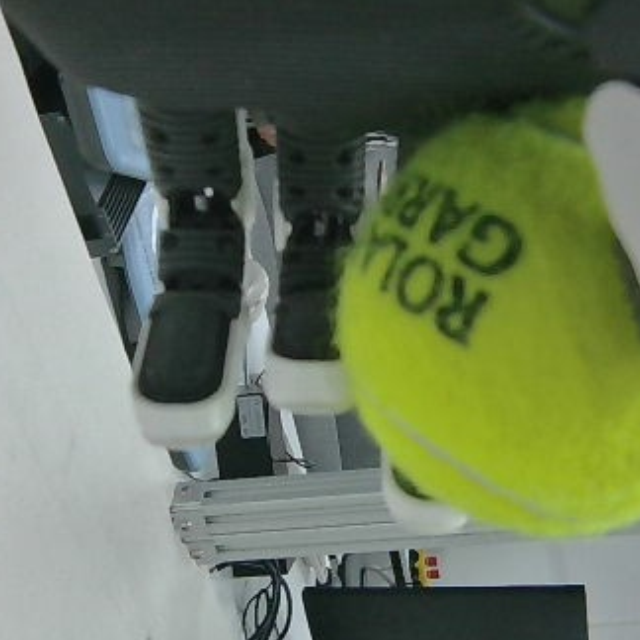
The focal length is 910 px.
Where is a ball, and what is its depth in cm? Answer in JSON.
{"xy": [512, 330], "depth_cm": 9.9}
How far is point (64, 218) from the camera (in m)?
0.527
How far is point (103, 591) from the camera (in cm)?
58.2
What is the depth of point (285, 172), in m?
0.180
